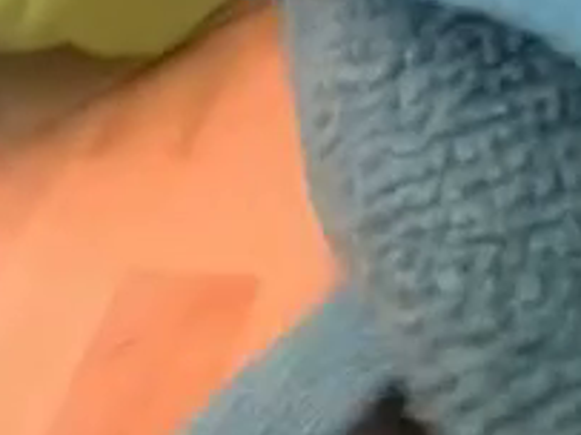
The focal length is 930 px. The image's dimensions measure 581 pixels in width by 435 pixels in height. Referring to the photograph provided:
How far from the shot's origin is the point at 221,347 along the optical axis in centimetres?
29.3

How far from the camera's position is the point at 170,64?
0.400m

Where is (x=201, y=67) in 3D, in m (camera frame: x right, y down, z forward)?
(-0.034, -0.062, 0.394)

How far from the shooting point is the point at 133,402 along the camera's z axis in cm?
29.0

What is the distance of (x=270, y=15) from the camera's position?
405 millimetres

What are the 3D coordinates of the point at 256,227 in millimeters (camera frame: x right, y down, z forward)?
(-10, 3, 323)

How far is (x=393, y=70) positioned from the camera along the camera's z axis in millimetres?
65

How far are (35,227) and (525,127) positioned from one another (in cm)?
31.1

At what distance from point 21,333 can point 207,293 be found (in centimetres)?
6.0

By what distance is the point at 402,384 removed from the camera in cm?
7.4

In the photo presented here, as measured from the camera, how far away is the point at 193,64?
15.57 inches

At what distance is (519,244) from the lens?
6.2 centimetres

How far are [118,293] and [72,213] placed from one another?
47 mm

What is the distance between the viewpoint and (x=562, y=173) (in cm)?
6.0

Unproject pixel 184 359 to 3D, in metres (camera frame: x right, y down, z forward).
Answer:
(-0.030, 0.043, 0.295)
